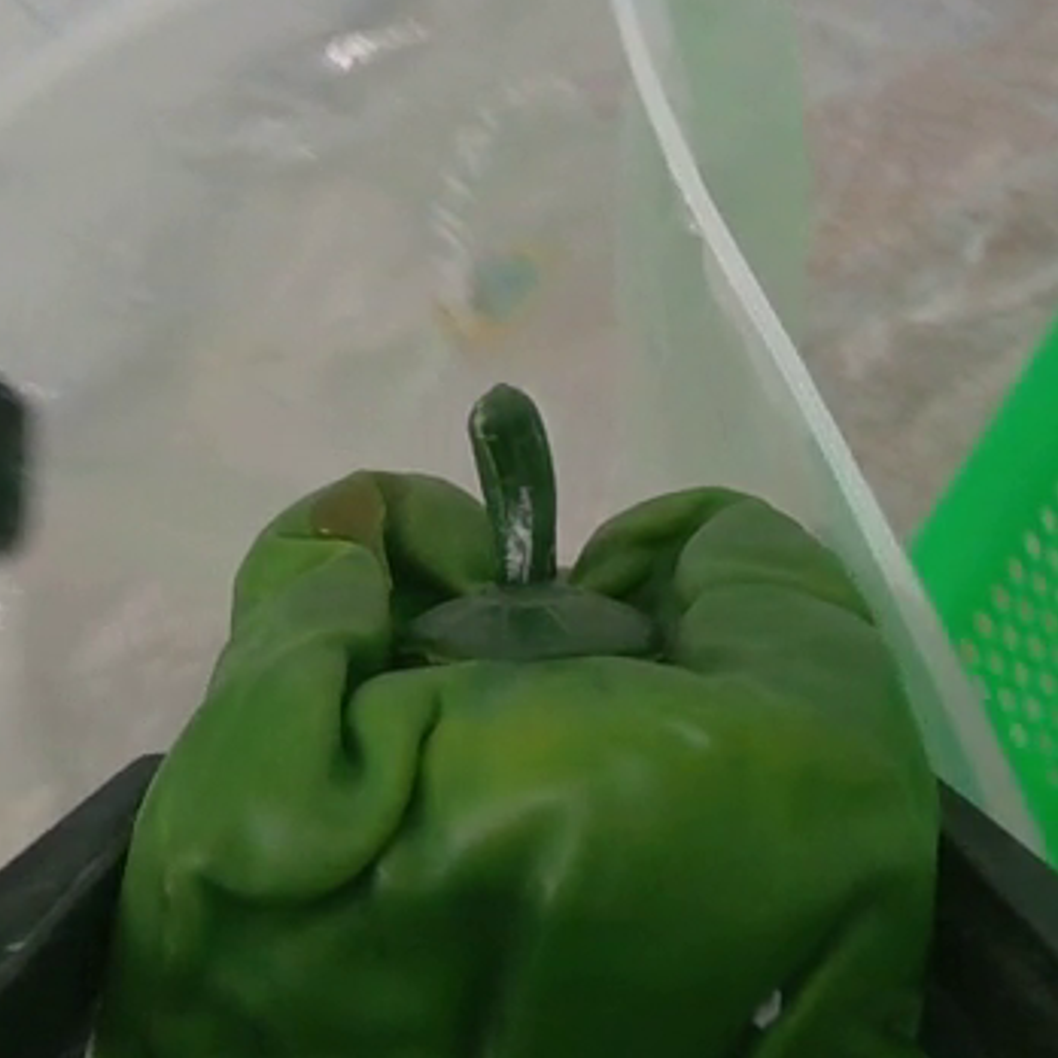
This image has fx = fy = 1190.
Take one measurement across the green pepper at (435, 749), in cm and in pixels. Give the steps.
Actual size: about 5.0 cm
Edges: (171, 749), (925, 749)
Size in pixels = 925 - 171 = 754 px
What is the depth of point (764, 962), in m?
0.070
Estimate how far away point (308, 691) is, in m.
0.080
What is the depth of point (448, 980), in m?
0.069
